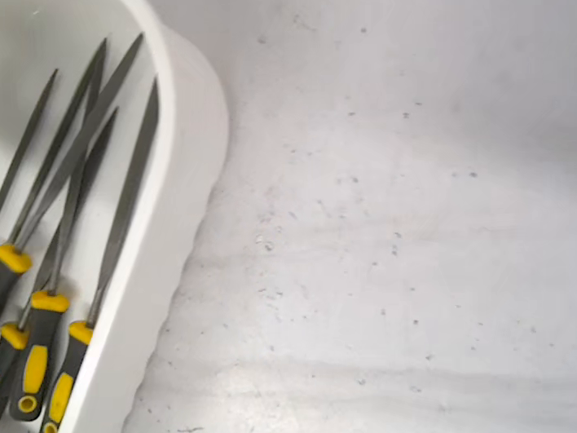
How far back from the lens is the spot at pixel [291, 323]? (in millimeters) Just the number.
229
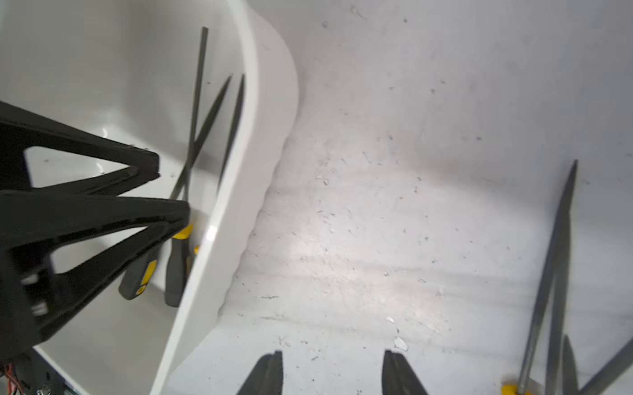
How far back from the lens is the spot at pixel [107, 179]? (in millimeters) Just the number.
183
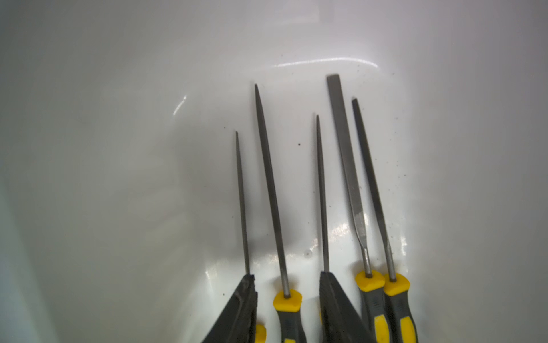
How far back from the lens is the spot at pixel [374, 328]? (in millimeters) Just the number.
125
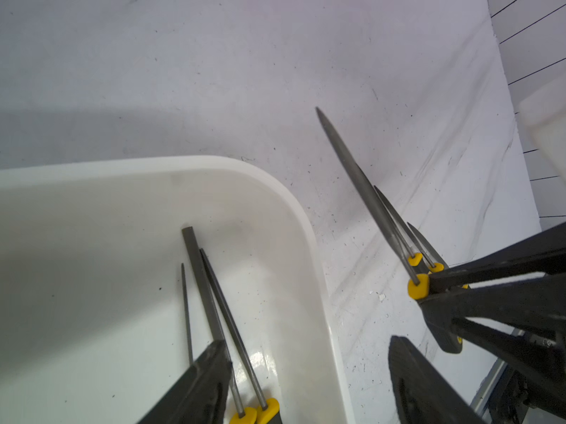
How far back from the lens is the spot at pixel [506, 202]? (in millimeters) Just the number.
398
